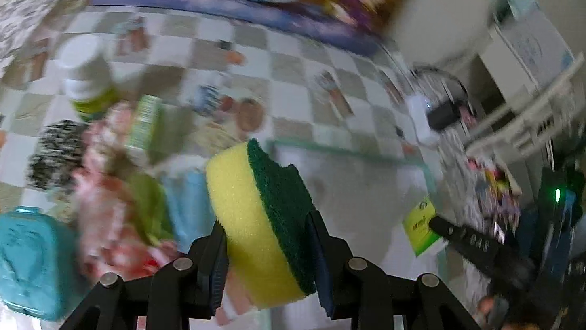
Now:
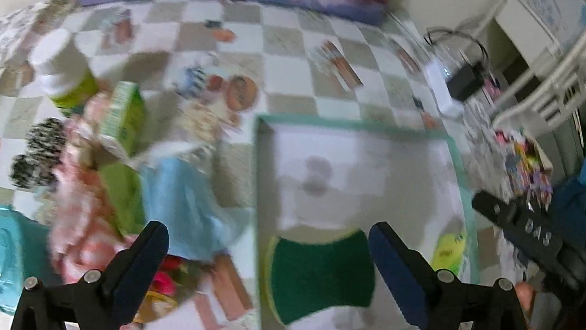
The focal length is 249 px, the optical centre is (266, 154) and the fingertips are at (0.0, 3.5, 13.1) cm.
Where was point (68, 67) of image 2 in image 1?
[96, 75]
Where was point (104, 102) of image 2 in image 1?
[129, 112]
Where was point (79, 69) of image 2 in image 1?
[105, 78]
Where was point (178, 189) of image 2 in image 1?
[206, 201]
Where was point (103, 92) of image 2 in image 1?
[124, 101]
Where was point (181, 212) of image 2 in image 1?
[208, 220]
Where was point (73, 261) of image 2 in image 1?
[106, 263]
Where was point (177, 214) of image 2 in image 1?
[205, 222]
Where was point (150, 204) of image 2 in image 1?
[178, 212]
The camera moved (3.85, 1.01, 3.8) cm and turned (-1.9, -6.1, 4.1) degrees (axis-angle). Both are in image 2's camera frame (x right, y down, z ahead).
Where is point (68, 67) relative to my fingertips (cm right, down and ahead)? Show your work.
Same point in image 1: (96, 75)
Lens distortion: too large to triangulate
Depth: about 16.8 cm
Right of the camera: about -18.8 cm
Down from the camera: about -8.2 cm
Offset = (right, down, depth) - fingertips = (-18.8, -8.2, 16.8) - (0.0, 3.5, 13.1) = (-18.8, -11.7, 3.7) cm
Between the fingers? no
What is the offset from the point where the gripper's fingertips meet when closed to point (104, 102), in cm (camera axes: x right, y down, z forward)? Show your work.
Same point in image 1: (129, 112)
Lens distortion: too large to triangulate
Depth: about 20.4 cm
Right of the camera: about -16.0 cm
Down from the camera: about -5.2 cm
Offset = (right, down, depth) - fingertips = (-16.0, -5.2, 20.4) - (0.0, 3.5, 13.1) = (-16.0, -8.7, 7.3) cm
Between the fingers? no
